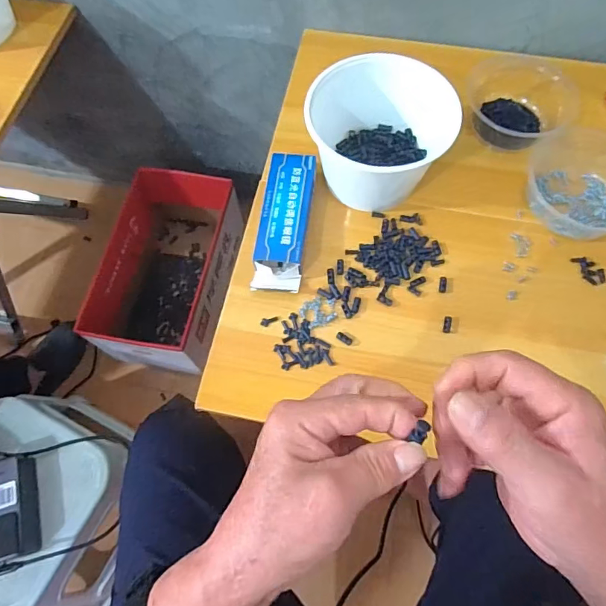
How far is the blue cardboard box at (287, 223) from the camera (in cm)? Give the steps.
Opposite edges: (292, 154), (273, 290)
Real size ≈ 16.7 cm
Size in pixels = √((292 - 273)² + (290 - 154)²) = 137 px
Focal length ≈ 460 px
Distance = focal length × real size / size in pixels = 460 × 16.7 / 137 = 56.1 cm
